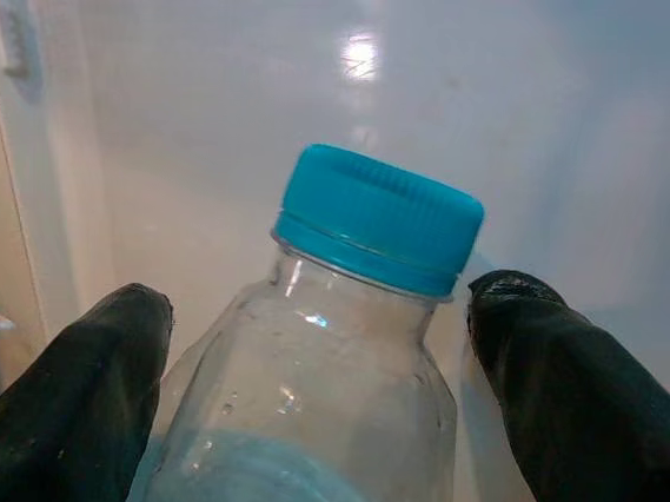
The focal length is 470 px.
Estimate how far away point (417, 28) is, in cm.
11.1
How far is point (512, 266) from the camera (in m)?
0.108
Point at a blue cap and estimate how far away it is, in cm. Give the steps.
Location: (378, 217)
Opposite edges: (285, 190), (468, 255)
Span in the image = √((468 − 285)² + (255 − 190)²) = 194 px
True span ≈ 3.3 cm
Depth = focal length × true span / span in the image = 470 × 3.3 / 194 = 8.0 cm
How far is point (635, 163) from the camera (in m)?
0.089
